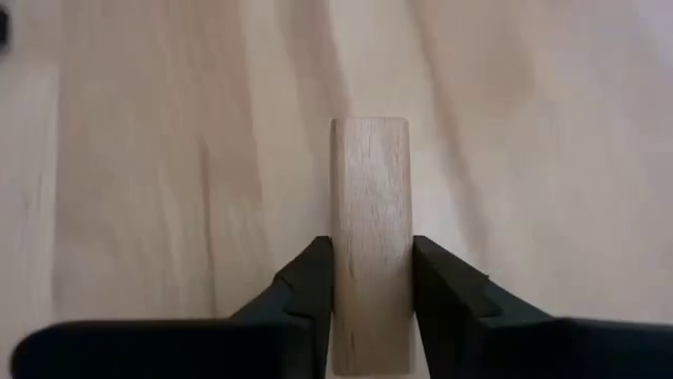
Please state the horizontal and vertical adjustment that aligns the gripper's axis with the tan wooden block @ x=370, y=242. (Unit: cm) Answer in a sentence. Answer: The offset is 0.2 cm left and 0.9 cm up.
